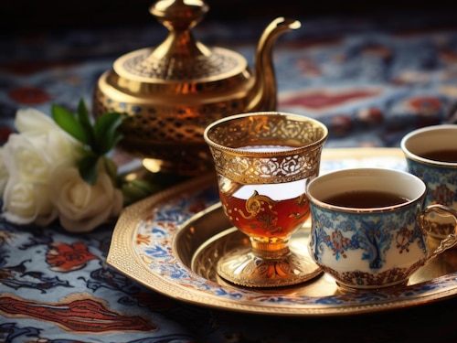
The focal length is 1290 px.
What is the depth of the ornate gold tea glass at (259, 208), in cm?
86.5
